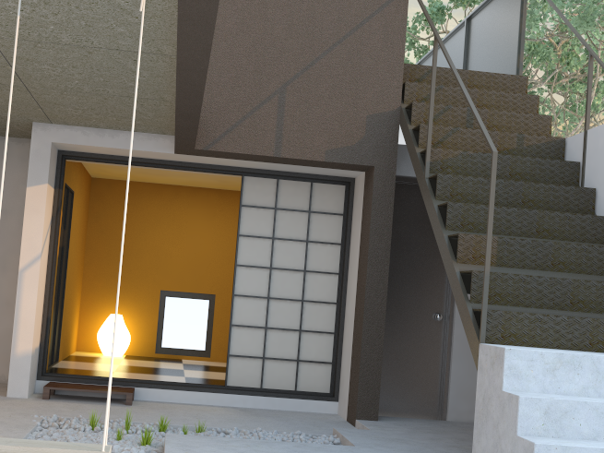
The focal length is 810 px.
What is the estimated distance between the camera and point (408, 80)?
6.85m

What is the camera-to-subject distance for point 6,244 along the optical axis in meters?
7.06

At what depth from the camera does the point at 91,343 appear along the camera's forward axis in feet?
30.7

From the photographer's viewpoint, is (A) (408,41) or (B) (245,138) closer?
(B) (245,138)

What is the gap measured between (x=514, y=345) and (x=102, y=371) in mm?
4262

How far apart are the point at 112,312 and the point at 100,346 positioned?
50 centimetres

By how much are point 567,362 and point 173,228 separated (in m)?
6.20

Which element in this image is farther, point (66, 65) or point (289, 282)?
point (289, 282)

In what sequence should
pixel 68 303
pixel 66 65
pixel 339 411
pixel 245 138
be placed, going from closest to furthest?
pixel 66 65 → pixel 245 138 → pixel 339 411 → pixel 68 303

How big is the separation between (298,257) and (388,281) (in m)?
0.82

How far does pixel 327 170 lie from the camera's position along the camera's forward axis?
269 inches

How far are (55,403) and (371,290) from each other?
2.59 m

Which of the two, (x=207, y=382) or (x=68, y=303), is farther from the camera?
(x=68, y=303)

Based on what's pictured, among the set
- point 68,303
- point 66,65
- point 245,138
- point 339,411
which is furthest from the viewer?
point 68,303

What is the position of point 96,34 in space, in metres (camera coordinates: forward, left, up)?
(4.05, 1.03, 0.96)

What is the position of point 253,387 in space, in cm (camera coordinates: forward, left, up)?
(697, 42, -138)

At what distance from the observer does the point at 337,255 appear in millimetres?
7177

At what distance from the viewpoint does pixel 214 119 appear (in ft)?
20.7

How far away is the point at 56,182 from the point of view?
673 cm

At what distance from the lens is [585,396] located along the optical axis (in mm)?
4181

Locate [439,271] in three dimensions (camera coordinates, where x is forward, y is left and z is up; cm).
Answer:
(693, -115, -38)

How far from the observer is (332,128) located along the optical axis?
6.45 meters

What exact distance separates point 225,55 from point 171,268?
3829 millimetres
